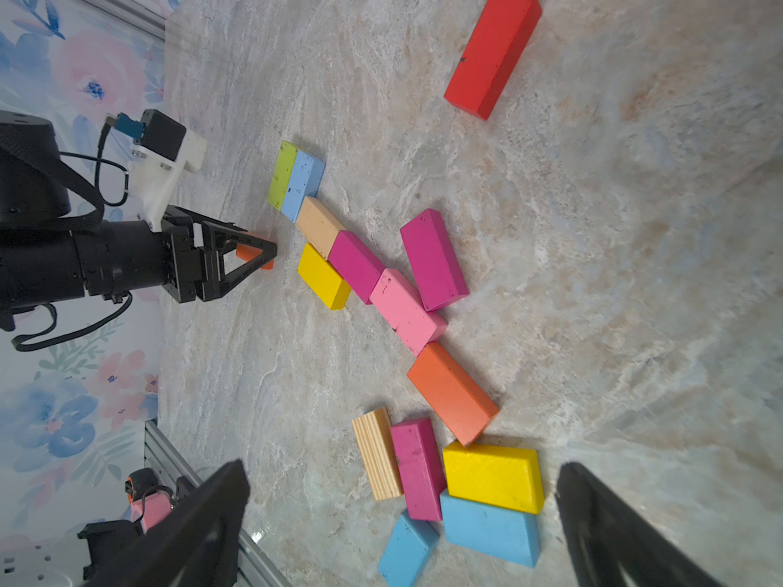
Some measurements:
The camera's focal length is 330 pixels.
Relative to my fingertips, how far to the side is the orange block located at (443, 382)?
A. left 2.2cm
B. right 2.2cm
B
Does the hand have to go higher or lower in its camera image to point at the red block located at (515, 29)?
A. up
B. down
A
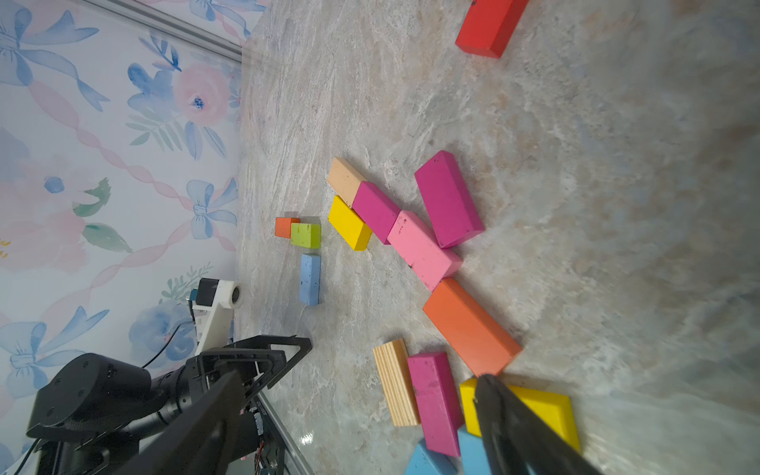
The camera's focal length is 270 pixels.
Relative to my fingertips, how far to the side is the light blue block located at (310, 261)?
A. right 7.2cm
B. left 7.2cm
B
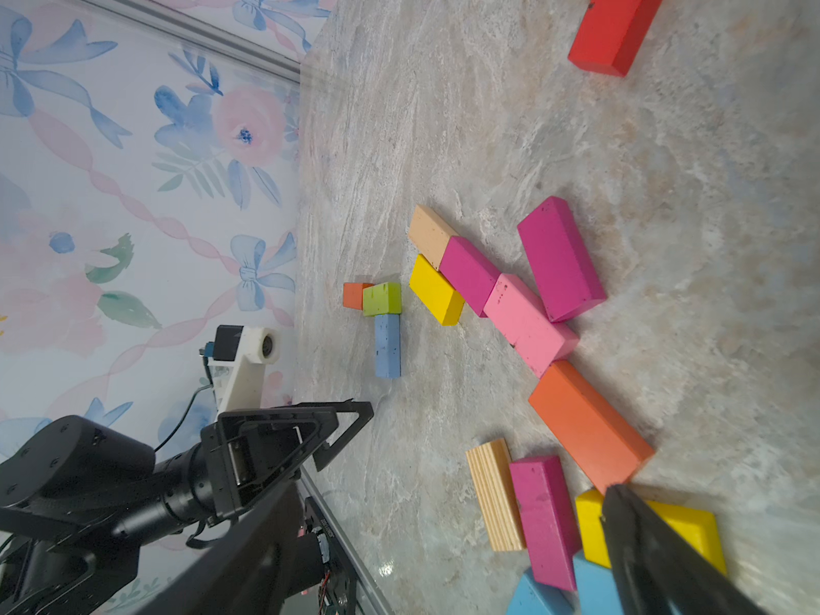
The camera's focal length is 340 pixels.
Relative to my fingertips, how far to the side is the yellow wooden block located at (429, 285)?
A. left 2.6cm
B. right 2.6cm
A
